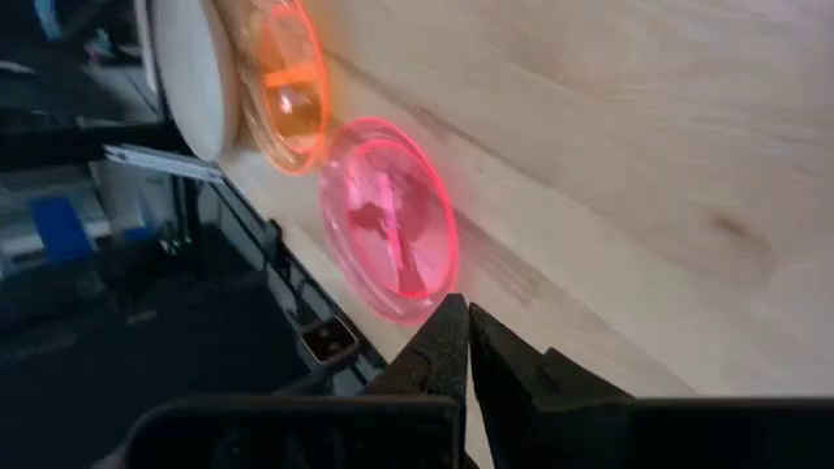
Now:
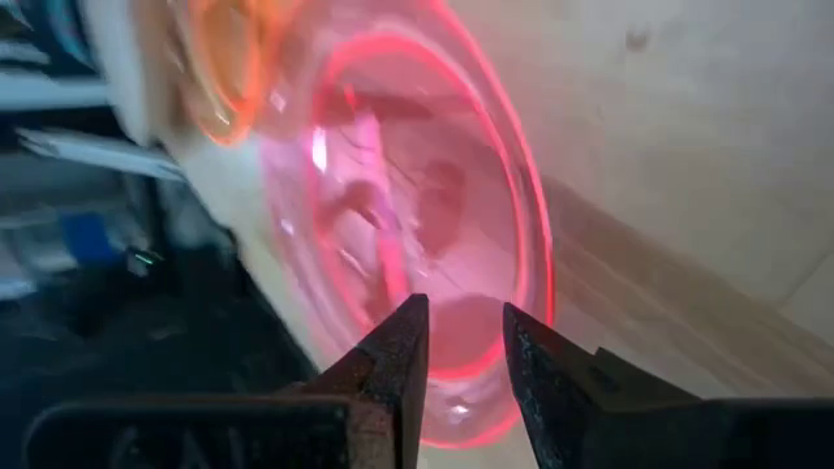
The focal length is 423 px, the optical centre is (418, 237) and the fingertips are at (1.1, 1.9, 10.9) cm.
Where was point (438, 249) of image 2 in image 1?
[414, 237]
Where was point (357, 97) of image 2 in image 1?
[378, 165]
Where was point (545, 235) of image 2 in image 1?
[457, 233]
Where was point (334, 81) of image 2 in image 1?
[366, 155]
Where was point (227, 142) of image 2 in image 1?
[290, 171]
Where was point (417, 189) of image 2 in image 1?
[406, 211]
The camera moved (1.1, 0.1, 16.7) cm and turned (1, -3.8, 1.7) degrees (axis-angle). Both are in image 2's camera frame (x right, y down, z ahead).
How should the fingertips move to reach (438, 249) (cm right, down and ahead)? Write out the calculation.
Match in image 1: (414, 237)
Lens distortion: small
With the camera's turn undone = (414, 237) rotated by (-1, 3.8, -1.7) degrees = (442, 244)
Parallax in y = 244 - 249 = -5 px, too small to triangulate
Depth by eye ≈ 13.6 cm
Right of the camera = (x - centre x) * depth / focal length = (438 - 418) * 13.6 / 423 = 0.6 cm
Down from the camera = (y - centre y) * depth / focal length = (249 - 237) * 13.6 / 423 = 0.4 cm
From the fingertips = (right, down, depth) - fingertips = (0.6, 0.4, 13.6) - (1.1, 1.9, 10.9) = (-0.5, -1.5, 2.7) cm
Would closing now pinch that exact spot? no
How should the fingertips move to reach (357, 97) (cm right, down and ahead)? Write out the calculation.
Match in image 1: (378, 165)
Lens distortion: small
With the camera's turn undone = (378, 165) rotated by (-1, 3.8, -1.7) degrees = (404, 174)
Parallax in y = 174 - 97 = 77 px
Pixels from centre = 174 - 237 = -63 px
Depth = (focal length * move down - pixels from centre * move ahead) / parallax = (423 * 0.1 - (-63) * 16.7) / 77 = (42.3 - (-1052.1)) / 77 = 1094.4 / 77 = 14.2 cm
Right of the camera = (x - centre x) * depth / focal length = (357 - 418) * 14.2 / 423 = -2.0 cm
Down from the camera = (y - centre y) * depth / focal length = (97 - 237) * 14.2 / 423 = -4.7 cm
From the fingertips = (right, down, depth) - fingertips = (-2.0, -4.7, 14.2) - (1.1, 1.9, 10.9) = (-3.1, -6.6, 3.3) cm
Would closing now pinch that exact spot? no
